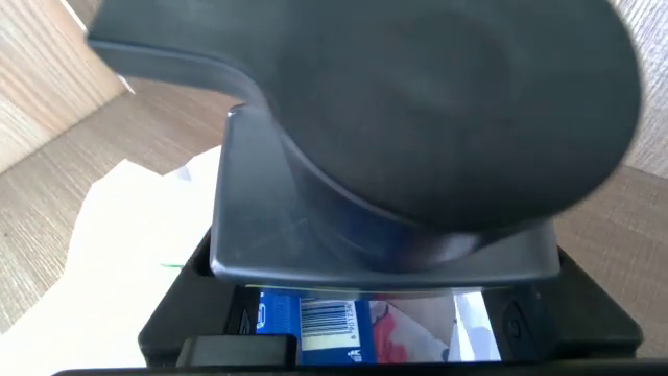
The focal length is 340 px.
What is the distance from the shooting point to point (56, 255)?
0.26m

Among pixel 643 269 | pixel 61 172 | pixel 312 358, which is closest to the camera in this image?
pixel 312 358

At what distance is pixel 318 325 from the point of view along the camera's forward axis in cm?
14.3

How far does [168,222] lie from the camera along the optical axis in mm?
210

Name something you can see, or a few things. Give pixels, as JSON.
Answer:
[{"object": "dark container", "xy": [418, 136]}, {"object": "barcode", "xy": [329, 319]}]

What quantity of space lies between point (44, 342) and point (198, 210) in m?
0.13

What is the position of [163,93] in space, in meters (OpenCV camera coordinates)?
(-0.188, -0.105, 0.377)

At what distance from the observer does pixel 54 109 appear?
0.35 metres

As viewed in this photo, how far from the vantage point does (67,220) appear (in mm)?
278

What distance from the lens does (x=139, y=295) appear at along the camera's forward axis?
0.599 ft

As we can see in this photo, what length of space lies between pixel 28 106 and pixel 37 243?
160 mm

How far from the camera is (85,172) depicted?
12.22 inches

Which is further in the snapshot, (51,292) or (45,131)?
(45,131)

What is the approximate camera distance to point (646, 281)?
19.7cm

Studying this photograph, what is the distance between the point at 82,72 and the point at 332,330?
1.268ft

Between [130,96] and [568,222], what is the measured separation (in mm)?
432

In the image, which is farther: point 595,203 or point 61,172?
point 61,172

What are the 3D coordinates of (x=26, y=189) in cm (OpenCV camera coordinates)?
(-27.7, 0.1, 30.6)
